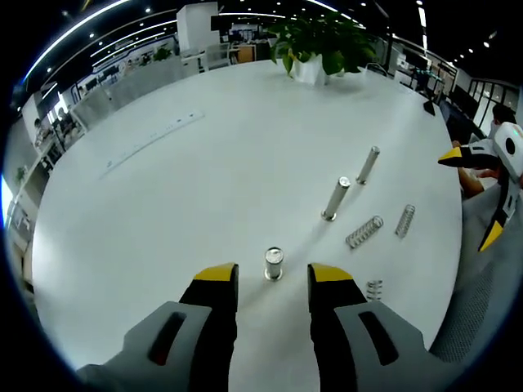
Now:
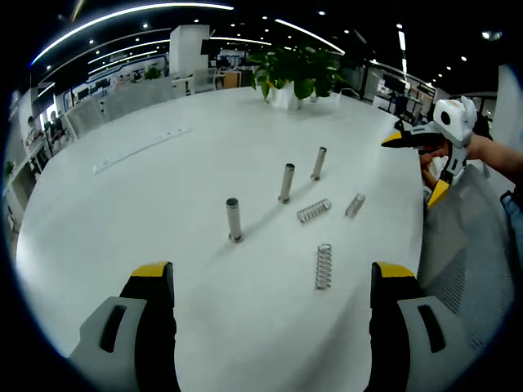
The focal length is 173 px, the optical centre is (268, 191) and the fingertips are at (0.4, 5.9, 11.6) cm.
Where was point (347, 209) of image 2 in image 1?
[397, 227]
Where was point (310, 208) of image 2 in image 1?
[361, 231]
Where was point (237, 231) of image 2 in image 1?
[276, 272]
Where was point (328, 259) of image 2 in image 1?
[377, 295]
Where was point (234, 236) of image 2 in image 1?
[272, 276]
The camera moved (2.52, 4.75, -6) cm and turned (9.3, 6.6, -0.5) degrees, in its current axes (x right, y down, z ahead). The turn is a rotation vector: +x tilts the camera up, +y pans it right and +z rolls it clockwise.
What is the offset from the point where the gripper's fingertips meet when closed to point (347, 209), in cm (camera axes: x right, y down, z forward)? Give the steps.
Same point in image 1: (397, 227)
Lens distortion: too large to triangulate
Depth by eye ≈ 23.4 cm
Right of the camera ≈ 11.6 cm
Down from the camera ≈ 2.7 cm
From the fingertips = (right, down, depth) - fingertips = (11.6, 2.7, 23.4) - (0.4, 5.9, 11.6) = (11.2, -3.2, 11.8) cm
Between the fingers? no
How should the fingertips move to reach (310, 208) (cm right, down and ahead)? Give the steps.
Same point in image 1: (361, 231)
Lens distortion: noticeable, but triangulation still works here
With the camera's turn undone = (361, 231) rotated by (-9.3, -6.6, 0.5) degrees = (340, 260)
Disparity in y = 260 - 208 = 52 px
Pixels from centre = 260 - 191 = 69 px
Depth = (focal length · move down - pixels from centre · move ahead) / disparity = (173 · 4.75 - 69 · (-6)) / 52 = (821.75 - (-414)) / 52 = 1235.75 / 52 = 23.8 cm
Right of the camera ≈ 6.0 cm
Down from the camera ≈ 2.5 cm
From the fingertips = (right, down, depth) - fingertips = (6.0, 2.5, 23.8) - (0.4, 5.9, 11.6) = (5.6, -3.4, 12.2) cm
Between the fingers? no
